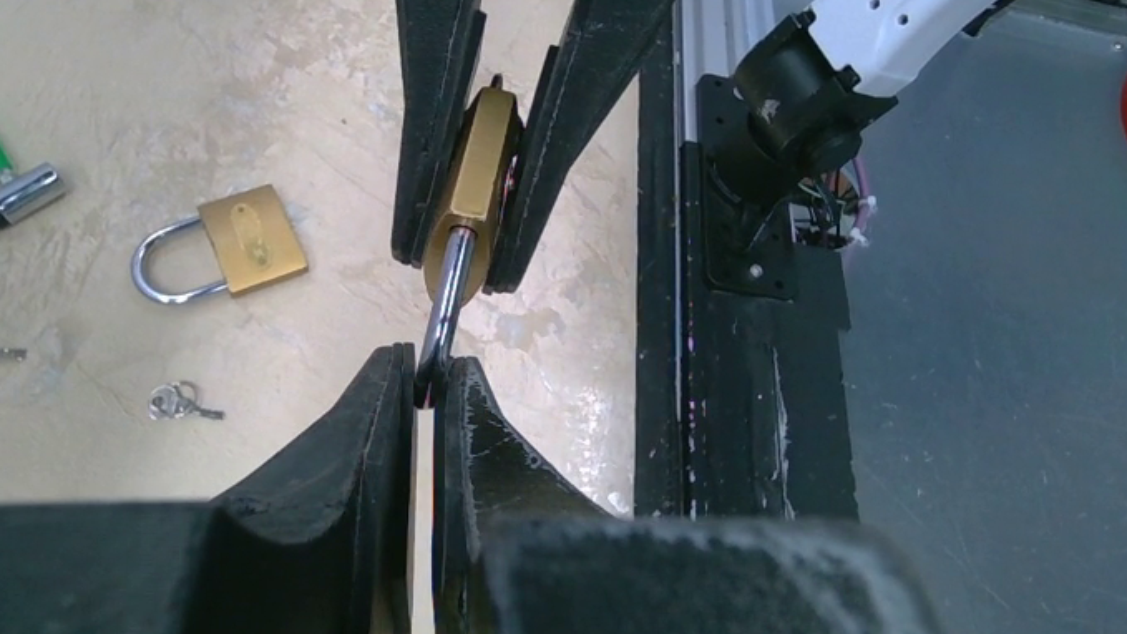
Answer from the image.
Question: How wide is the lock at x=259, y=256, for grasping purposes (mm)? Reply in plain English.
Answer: To grasp the lock at x=259, y=256, the gripper must open about 56 millimetres.

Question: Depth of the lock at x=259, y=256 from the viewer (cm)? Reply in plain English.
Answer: Along the camera's viewing axis, the lock at x=259, y=256 is 45.2 centimetres out.

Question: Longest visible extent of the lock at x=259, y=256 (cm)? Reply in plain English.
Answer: The estimate for the length of the lock at x=259, y=256 is 10.2 centimetres.

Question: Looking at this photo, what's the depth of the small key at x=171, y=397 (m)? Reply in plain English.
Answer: Along the camera's viewing axis, the small key at x=171, y=397 is 0.416 metres out.

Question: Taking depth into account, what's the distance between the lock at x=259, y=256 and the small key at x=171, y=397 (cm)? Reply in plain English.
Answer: distance from the lock at x=259, y=256 to the small key at x=171, y=397 is roughly 9.8 centimetres

